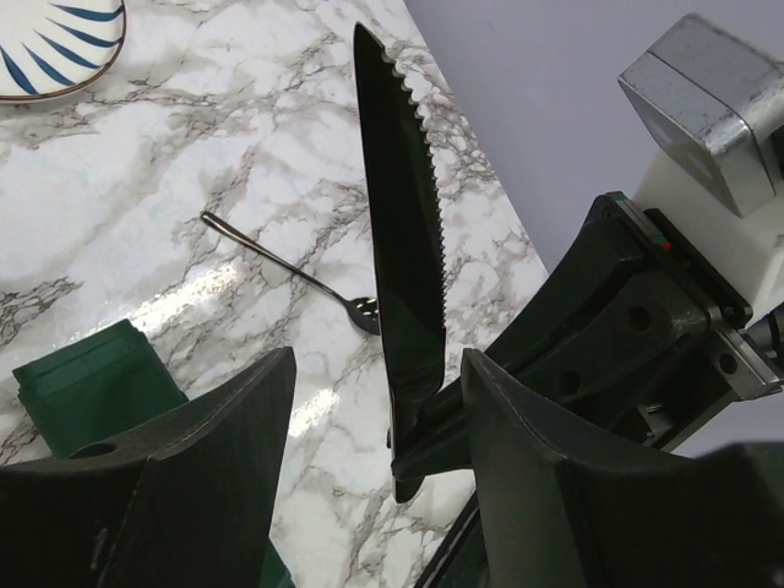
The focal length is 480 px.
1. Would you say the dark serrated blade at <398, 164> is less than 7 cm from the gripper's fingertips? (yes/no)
yes
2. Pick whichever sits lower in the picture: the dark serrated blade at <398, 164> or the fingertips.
the fingertips
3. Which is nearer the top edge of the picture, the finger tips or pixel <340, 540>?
the finger tips
